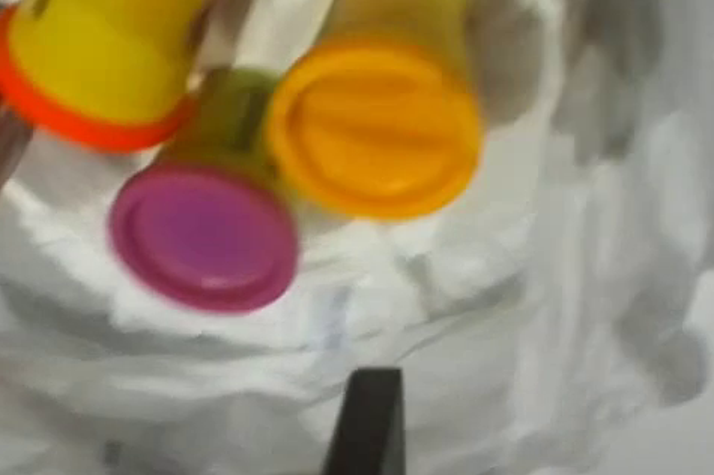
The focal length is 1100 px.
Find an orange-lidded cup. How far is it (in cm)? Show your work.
Location: (373, 127)
Edges: (273, 98), (473, 75)
Size in pixels = sqrt((473 - 273)^2 + (98 - 75)^2) = 201 px
Physical size ≈ 4.7 cm
Depth = focal length * physical size / size in pixels = 1100 * 4.7 / 201 = 25.7 cm
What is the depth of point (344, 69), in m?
0.251
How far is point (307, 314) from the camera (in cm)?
38.6
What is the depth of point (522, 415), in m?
0.305
